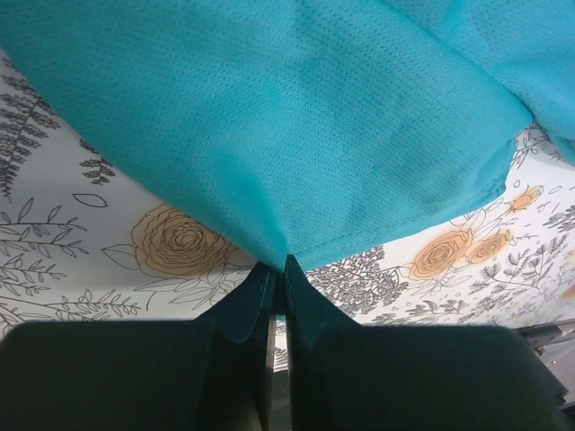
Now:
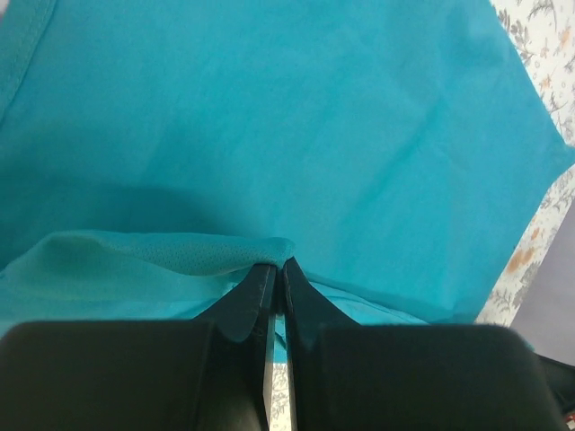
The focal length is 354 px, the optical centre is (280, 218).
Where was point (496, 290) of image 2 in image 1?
out of view
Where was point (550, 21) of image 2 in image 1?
out of view
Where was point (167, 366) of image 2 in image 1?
on the gripper
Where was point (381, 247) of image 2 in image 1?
out of view
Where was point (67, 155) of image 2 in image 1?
out of view
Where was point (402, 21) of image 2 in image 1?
out of view
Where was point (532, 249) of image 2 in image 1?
out of view
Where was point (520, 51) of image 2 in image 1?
out of view
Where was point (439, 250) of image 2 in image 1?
out of view
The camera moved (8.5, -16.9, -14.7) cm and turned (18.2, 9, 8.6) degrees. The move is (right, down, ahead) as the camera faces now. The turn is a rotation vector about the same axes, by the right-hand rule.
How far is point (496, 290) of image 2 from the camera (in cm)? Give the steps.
In image 1: out of view, so can't triangulate
Depth ≈ 51.8 cm
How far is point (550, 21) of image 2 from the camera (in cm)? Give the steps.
In image 1: out of view, so can't triangulate
Depth ≈ 34.6 cm
